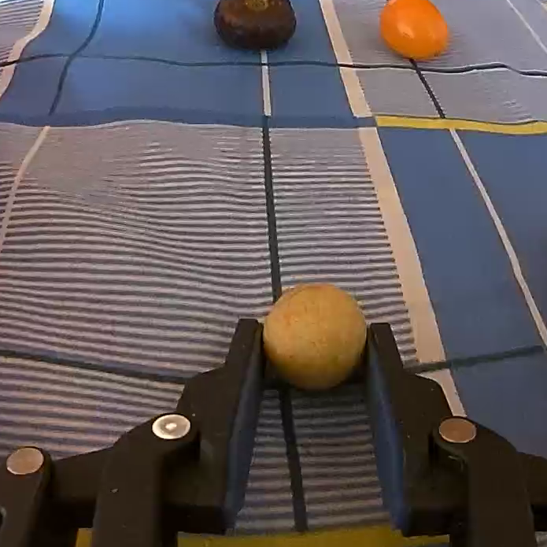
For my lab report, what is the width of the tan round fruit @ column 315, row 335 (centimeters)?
2.5 centimeters

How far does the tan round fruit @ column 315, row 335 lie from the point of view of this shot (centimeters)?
10.8 centimeters

